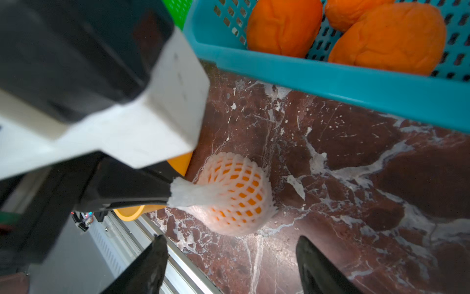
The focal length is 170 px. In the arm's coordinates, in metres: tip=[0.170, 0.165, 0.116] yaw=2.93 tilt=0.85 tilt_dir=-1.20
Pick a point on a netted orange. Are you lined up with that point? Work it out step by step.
Netted orange: at (236, 195)
Where the gripper would land if lowered vertically: (267, 223)
Error right in the picture ≈ -0.015 m
Error up in the picture ≈ 0.022 m
Picture right, in the arm's axes = (cos(yaw), sin(yaw)) = (cos(2.93), sin(2.93)) = (-0.978, 0.210)
Picture up, in the arm's axes = (-sin(yaw), cos(yaw)) = (-0.210, -0.978)
Move = error right × picture right + error up × picture up = -0.015 × (-0.978, 0.210) + 0.022 × (-0.210, -0.978) = (0.010, -0.025) m
New position = tip + move = (0.170, 0.165) + (0.010, -0.025) = (0.180, 0.140) m
Distance to move = √(0.010² + (-0.025)²) = 0.027 m
Lined up (within 0.02 m)? 0.027 ≥ 0.02, so no
